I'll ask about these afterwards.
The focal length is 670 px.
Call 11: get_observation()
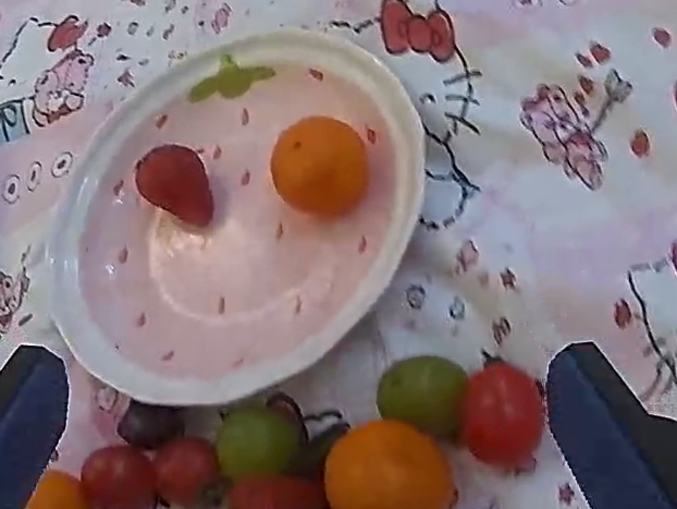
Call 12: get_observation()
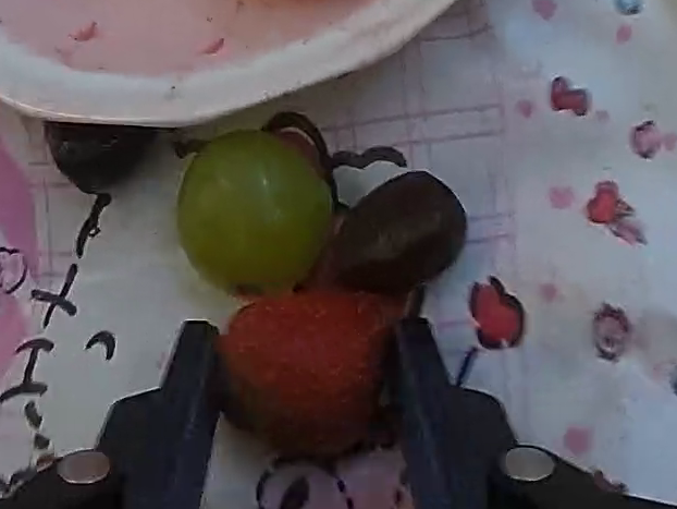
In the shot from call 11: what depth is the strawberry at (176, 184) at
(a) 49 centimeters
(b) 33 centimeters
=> (b) 33 centimeters
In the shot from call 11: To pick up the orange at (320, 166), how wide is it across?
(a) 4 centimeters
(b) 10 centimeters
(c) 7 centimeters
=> (a) 4 centimeters
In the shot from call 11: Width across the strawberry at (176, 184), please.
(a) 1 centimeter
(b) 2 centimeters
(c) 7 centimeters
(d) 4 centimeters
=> (d) 4 centimeters
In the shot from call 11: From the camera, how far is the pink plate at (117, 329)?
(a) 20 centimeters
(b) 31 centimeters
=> (b) 31 centimeters
